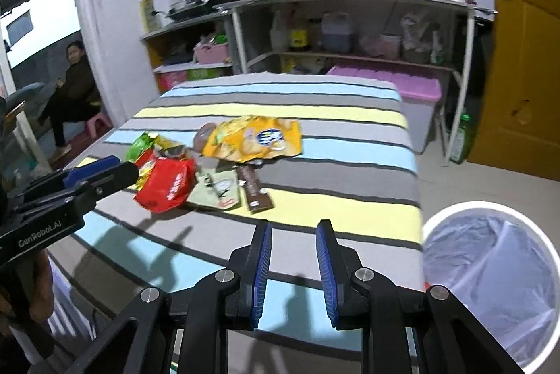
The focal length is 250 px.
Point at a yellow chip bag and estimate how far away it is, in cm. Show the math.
Location: (247, 138)
Endpoints: (206, 144), (300, 131)
Span in pixels = √((300 - 206)² + (144 - 131)²) = 95 px
Actual span ≈ 12.8 cm
Distance from the camera = focal length × actual span / span in pixels = 250 × 12.8 / 95 = 33.7 cm
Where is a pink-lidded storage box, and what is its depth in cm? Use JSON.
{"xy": [419, 90], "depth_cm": 89.6}
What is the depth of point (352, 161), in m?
0.291
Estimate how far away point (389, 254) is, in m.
0.189
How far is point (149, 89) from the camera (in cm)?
138.6
